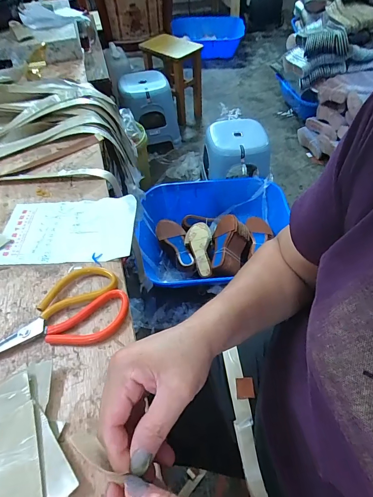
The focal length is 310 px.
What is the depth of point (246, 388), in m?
0.443
